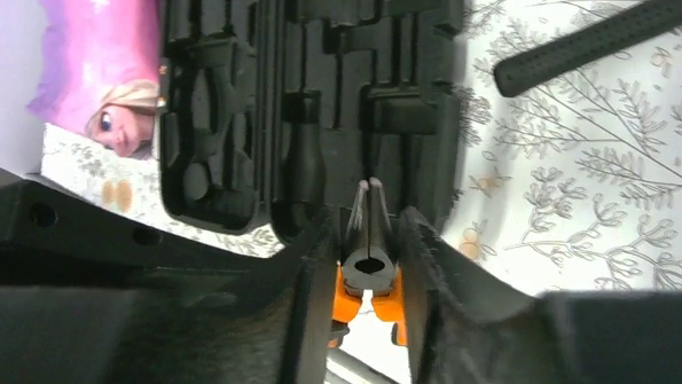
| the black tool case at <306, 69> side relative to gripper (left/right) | left |
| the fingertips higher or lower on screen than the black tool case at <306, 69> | lower |
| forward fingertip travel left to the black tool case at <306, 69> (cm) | 17.8 |
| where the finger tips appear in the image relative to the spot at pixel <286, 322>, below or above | above |
